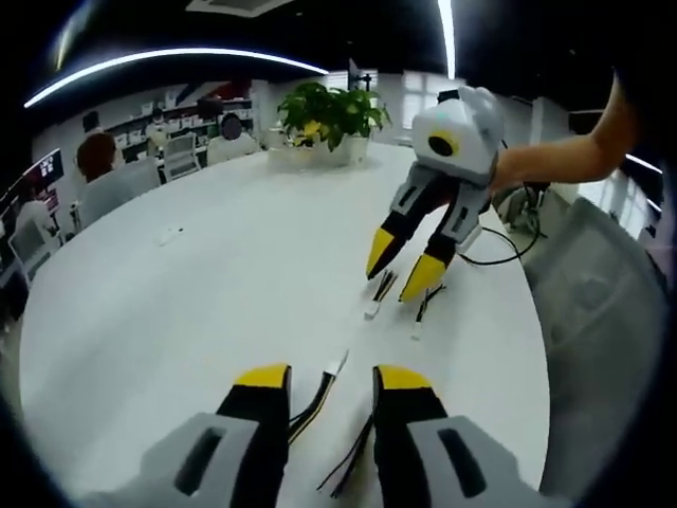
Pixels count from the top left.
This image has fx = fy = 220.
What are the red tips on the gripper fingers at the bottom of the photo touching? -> The tips are yellow, not red.
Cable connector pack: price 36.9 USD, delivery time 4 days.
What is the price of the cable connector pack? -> 36.9 USD
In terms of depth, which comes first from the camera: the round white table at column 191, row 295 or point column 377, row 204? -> round white table at column 191, row 295
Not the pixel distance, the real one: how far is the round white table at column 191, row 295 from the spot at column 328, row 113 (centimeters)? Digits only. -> 64
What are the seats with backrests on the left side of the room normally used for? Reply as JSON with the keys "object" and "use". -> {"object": "chair", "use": "sitting on"}
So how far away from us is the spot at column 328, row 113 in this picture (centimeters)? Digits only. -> 59
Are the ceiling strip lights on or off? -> They are on.
